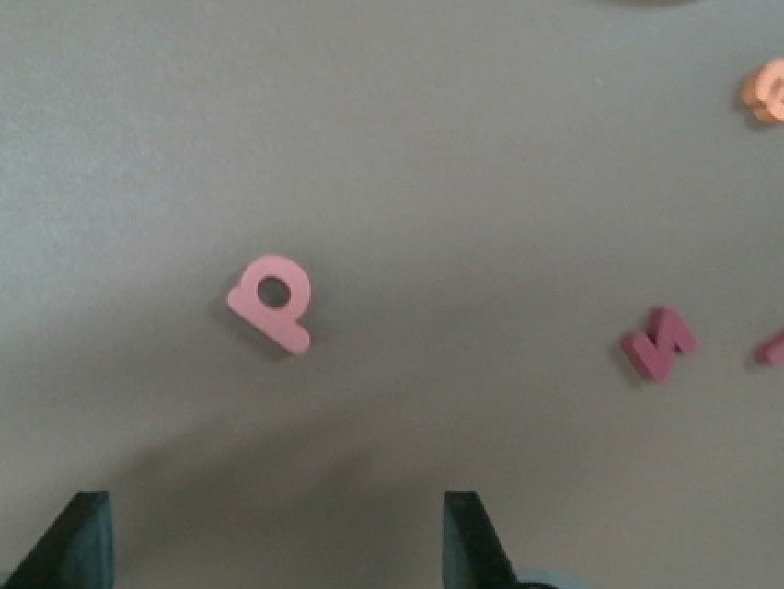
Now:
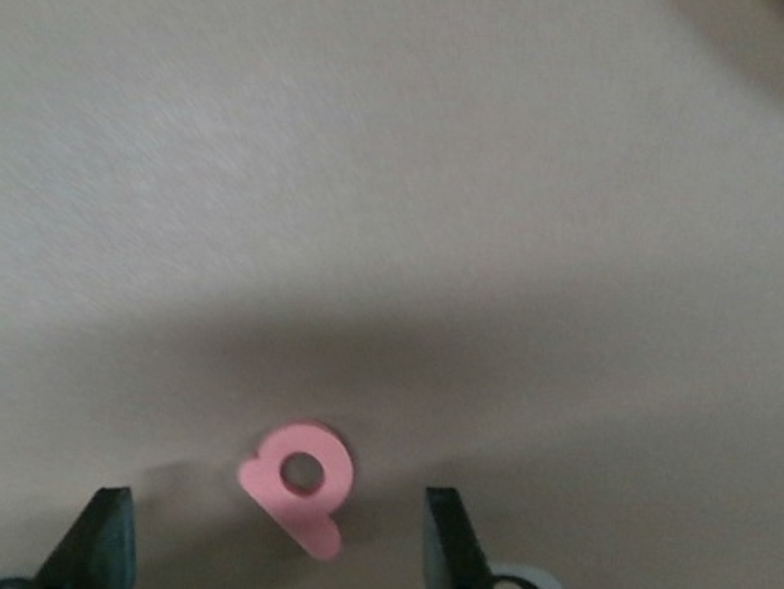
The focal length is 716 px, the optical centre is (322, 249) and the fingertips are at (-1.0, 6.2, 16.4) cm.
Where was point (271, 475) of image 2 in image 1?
[250, 295]
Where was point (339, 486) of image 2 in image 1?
[301, 300]
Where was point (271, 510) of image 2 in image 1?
[255, 321]
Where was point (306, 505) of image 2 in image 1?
[278, 315]
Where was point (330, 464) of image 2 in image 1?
[293, 284]
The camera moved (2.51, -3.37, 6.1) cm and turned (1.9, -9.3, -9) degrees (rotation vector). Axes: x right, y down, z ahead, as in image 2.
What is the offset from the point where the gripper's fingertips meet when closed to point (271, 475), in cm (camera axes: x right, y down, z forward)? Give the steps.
Same point in image 1: (250, 295)
Lens distortion: small
With the camera's turn undone = (250, 295) rotated by (-1.9, 9.3, 9) degrees = (358, 316)
Disparity in y = 316 − 475 = -159 px
Pixels from centre = 316 − 249 = 67 px
Depth = (focal length × move down − pixels from centre × move ahead) ÷ disparity = (716 × (-3.37) − 67 × 6.1) ÷ (-159) = (-2412.92 − 408.7) ÷ (-159) = -2821.62 ÷ (-159) = 17.7 cm
Right of the camera = (x − centre x) × depth ÷ focal length = (271 − 322) × 17.7 ÷ 716 = -1.3 cm
Down from the camera = (y − centre y) × depth ÷ focal length = (475 − 249) × 17.7 ÷ 716 = 5.6 cm
Offset = (right, down, depth) − fingertips = (-1.3, 5.6, 17.7) − (-1.0, 6.2, 16.4) = (-0.3, -0.6, 1.3) cm
Is that point where the fingertips would close? maybe
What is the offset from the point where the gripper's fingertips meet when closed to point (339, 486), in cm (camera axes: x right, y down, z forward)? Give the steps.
Same point in image 1: (301, 300)
Lens distortion: small
With the camera's turn undone = (301, 300) rotated by (-1.9, 9.3, 9) degrees = (408, 330)
Disparity in y = 330 − 486 = -156 px
Pixels from centre = 330 − 249 = 81 px
Depth = (focal length × move down − pixels from centre × move ahead) ÷ disparity = (716 × (-3.37) − 81 × 6.1) ÷ (-156) = (-2412.92 − 494.1) ÷ (-156) = -2907.02 ÷ (-156) = 18.6 cm
Right of the camera = (x − centre x) × depth ÷ focal length = (339 − 322) × 18.6 ÷ 716 = 0.4 cm
Down from the camera = (y − centre y) × depth ÷ focal length = (486 − 249) × 18.6 ÷ 716 = 6.2 cm
Offset = (right, down, depth) − fingertips = (0.4, 6.2, 18.6) − (-1.0, 6.2, 16.4) = (1.4, 0.0, 2.2) cm
Is that point where the fingertips would close? no
